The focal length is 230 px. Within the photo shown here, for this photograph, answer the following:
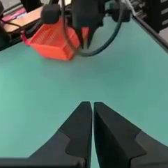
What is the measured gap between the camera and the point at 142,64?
0.49m

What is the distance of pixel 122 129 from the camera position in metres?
0.08

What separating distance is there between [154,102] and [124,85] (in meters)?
0.07

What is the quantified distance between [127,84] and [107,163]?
391 millimetres

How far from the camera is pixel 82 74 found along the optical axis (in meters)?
0.52

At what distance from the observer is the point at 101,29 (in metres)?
0.60

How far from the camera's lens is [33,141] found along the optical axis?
439mm

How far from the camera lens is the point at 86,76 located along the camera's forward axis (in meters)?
0.51

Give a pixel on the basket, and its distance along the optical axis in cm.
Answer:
(52,42), 56.9 cm

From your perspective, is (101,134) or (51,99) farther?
(51,99)

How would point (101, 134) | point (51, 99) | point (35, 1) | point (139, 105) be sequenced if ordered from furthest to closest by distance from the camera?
point (35, 1) → point (51, 99) → point (139, 105) → point (101, 134)

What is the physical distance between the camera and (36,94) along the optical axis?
51.9cm

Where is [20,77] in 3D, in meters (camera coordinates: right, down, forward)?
(-0.163, -0.016, 0.571)

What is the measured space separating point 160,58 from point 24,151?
333 millimetres

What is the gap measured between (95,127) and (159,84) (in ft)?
1.23

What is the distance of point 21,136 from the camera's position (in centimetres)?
45.4

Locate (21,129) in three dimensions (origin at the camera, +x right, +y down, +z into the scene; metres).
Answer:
(-0.129, 0.095, 0.465)

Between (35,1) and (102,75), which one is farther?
(35,1)
